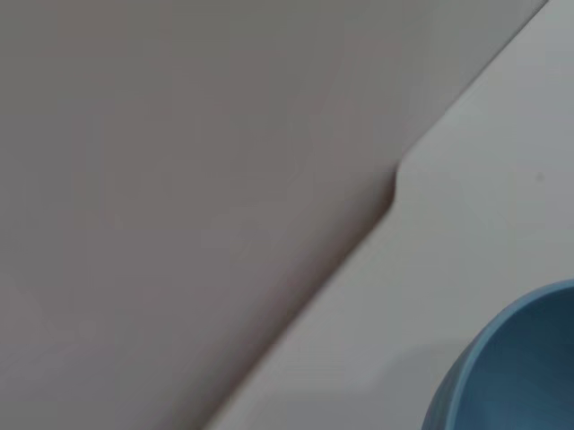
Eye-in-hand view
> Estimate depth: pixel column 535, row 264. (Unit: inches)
15.1 inches
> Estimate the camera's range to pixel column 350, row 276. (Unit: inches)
16.5 inches
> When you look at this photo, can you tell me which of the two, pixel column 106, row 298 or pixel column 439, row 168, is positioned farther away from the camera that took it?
Pixel column 439, row 168
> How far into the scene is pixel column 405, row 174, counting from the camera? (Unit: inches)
18.3 inches
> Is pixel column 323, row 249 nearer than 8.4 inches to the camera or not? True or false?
False
